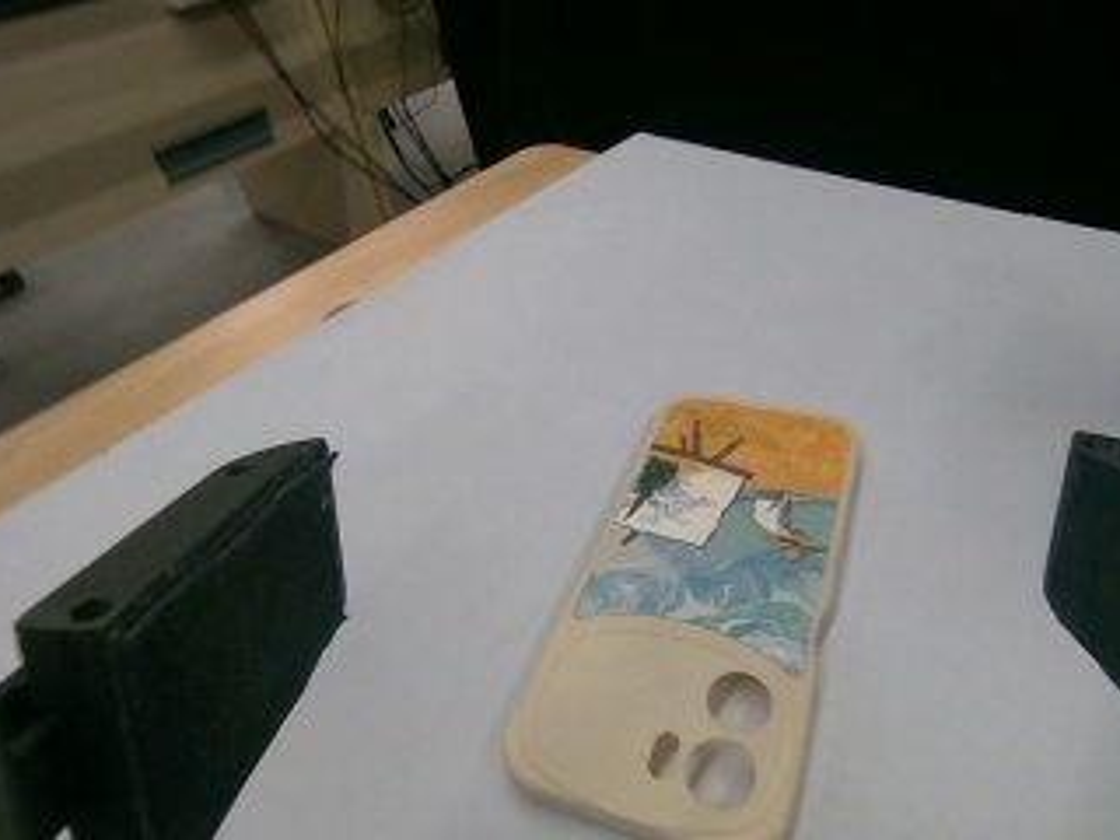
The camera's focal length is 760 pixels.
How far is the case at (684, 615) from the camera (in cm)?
23.5
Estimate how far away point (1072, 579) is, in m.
0.082
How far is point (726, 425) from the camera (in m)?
0.299
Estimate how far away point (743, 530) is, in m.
0.259
